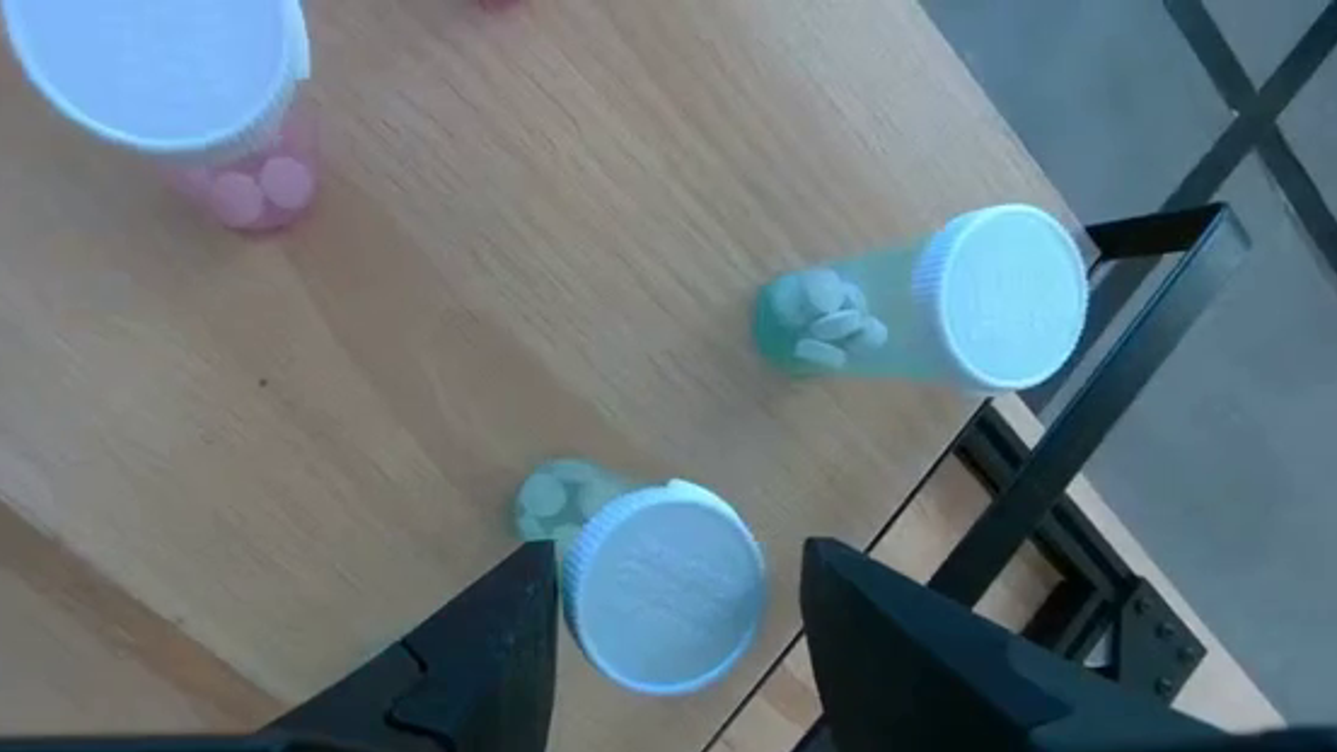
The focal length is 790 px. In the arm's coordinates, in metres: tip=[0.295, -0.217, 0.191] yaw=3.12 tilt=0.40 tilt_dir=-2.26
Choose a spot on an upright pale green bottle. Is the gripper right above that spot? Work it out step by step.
Upright pale green bottle: at (661, 588)
Where the gripper would land: (694, 569)
Error right in the picture ≈ -0.006 m
Error up in the picture ≈ 0.000 m
Picture right, in the arm's axes = (cos(yaw), sin(yaw)) = (cos(3.12), sin(3.12)) = (-1.000, 0.022)
Picture up, in the arm's axes = (-sin(yaw), cos(yaw)) = (-0.022, -1.000)
Move = error right × picture right + error up × picture up = -0.006 × (-1.000, 0.022) + 0.000 × (-0.022, -1.000) = (0.006, 0.000) m
New position = tip + move = (0.295, -0.217) + (0.006, 0.000) = (0.301, -0.217) m
Length of the move = √(0.006² + 0.000²) = 0.006 m
Lined up (within 0.02 m)? 0.006 < 0.02, so yes
